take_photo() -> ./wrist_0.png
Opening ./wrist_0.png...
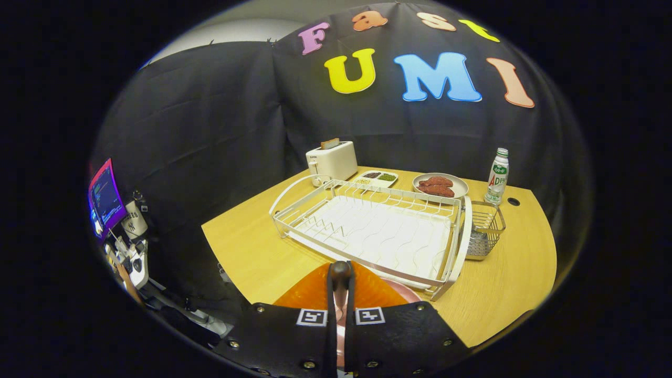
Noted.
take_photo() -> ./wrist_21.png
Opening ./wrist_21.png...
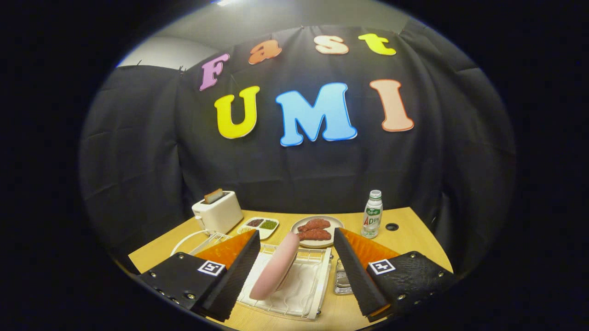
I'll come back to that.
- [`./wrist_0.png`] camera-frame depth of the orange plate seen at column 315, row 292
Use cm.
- 9.1 cm.
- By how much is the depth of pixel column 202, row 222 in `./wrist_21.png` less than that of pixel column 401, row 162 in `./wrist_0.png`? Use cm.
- 28.7 cm.
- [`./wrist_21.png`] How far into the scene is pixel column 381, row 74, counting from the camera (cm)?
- 51.7 cm.
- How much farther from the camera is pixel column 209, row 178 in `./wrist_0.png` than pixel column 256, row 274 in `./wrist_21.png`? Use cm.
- 45.0 cm.
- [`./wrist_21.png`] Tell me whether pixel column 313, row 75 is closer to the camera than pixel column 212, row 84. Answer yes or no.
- Yes.
